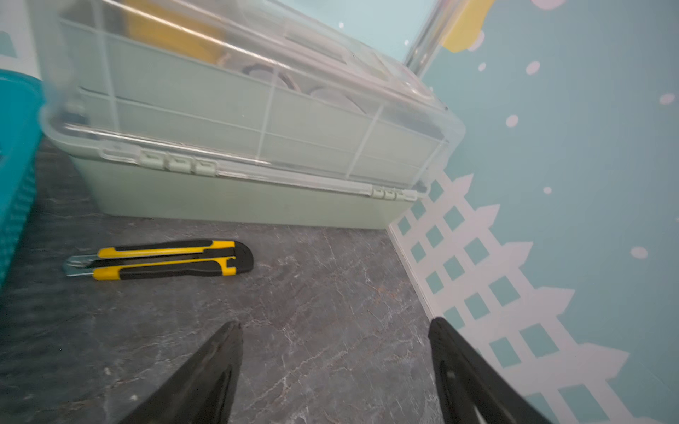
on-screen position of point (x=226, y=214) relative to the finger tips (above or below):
above
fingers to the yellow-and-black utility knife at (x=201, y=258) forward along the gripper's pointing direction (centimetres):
15
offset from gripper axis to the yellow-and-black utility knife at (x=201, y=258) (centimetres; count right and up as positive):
(-15, -8)
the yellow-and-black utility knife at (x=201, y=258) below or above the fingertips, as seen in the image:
above
